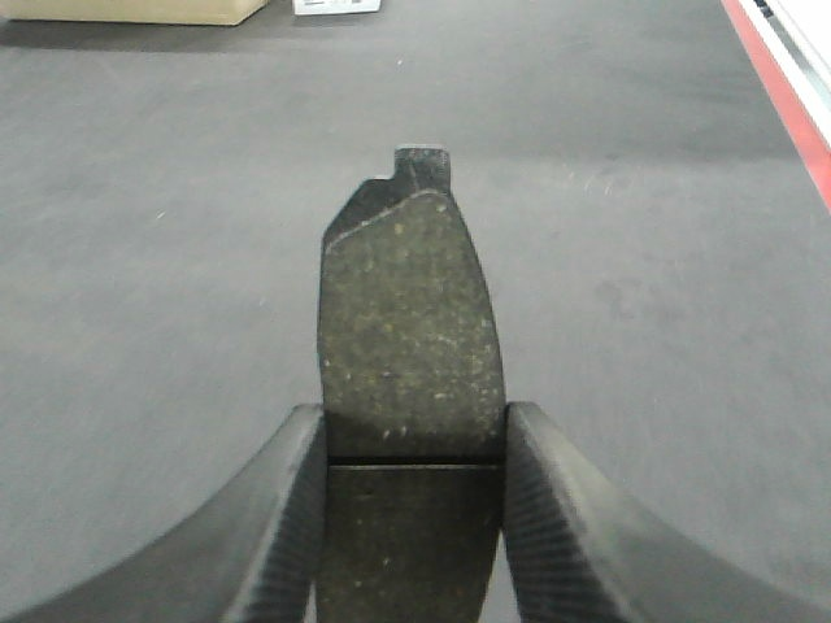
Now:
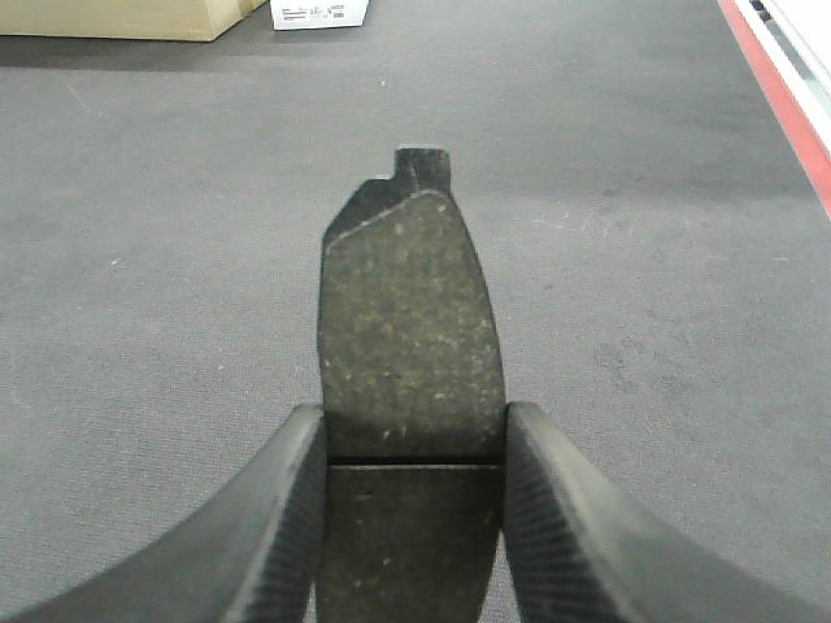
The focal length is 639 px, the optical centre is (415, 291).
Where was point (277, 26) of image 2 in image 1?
[297, 12]
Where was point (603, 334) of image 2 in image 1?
[603, 273]
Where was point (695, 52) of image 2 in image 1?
[693, 34]
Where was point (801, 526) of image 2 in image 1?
[774, 421]
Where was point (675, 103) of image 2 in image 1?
[674, 78]
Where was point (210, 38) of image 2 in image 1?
[236, 22]
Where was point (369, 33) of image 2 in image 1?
[386, 17]
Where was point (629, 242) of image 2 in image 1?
[628, 197]
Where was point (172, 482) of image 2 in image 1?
[226, 390]
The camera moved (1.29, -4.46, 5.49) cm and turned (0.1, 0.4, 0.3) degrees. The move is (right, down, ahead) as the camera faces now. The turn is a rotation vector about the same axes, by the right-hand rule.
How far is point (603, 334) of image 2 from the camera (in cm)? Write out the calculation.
In image 1: (603, 273)
Lens distortion: small
Corrected for the turn = (603, 273) rotated by (-0.1, -0.4, -0.3) degrees = (598, 273)
Disparity in y = 273 - 334 = -61 px
Pixels from centre = 273 - 291 = -18 px
Depth = (focal length * move down - pixels from centre * move ahead) / disparity = (639 * (-4.46) - (-18) * 5.49) / (-61) = (-2849.94 - (-98.82)) / (-61) = -2751.12 / (-61) = 45.1 cm
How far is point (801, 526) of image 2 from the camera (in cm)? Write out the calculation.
In image 1: (774, 421)
Lens distortion: small
Corrected for the turn = (774, 421) rotated by (-0.1, -0.4, -0.3) degrees = (769, 420)
Disparity in y = 420 - 526 = -106 px
Pixels from centre = 420 - 291 = 129 px
Depth = (focal length * move down - pixels from centre * move ahead) / disparity = (639 * (-4.46) - 129 * 5.49) / (-106) = (-2849.94 - 708.21) / (-106) = -3558.15 / (-106) = 33.6 cm
